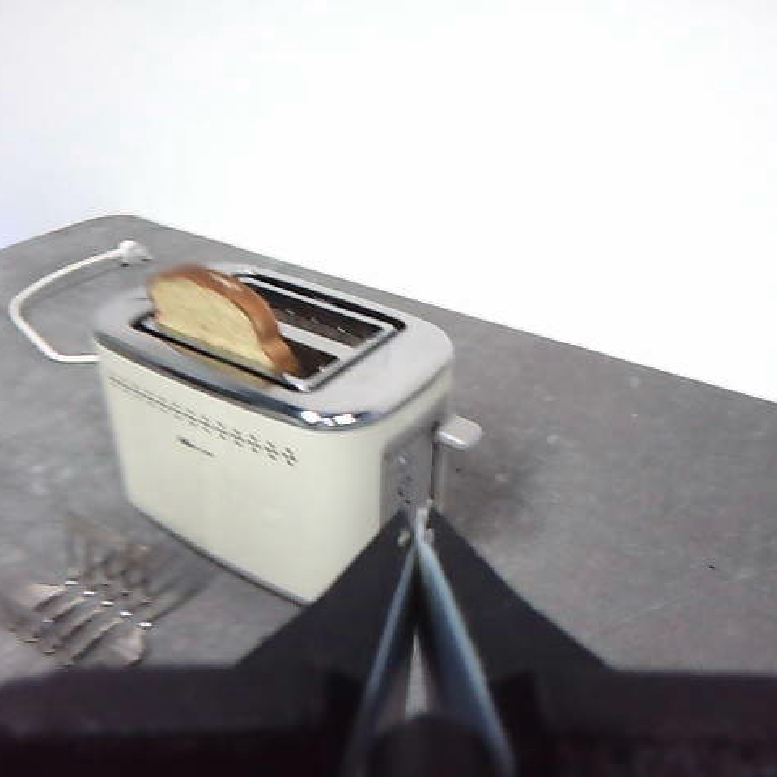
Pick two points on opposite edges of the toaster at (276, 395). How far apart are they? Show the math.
Actual size ≈ 21.5 cm
Edge pixels: (195, 544), (334, 290)
Apparent size = sqrt((334 - 195)^2 + (544 - 290)^2) = 290 px
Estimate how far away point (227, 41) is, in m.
0.92
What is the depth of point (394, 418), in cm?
44.6
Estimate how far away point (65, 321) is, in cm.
87.7
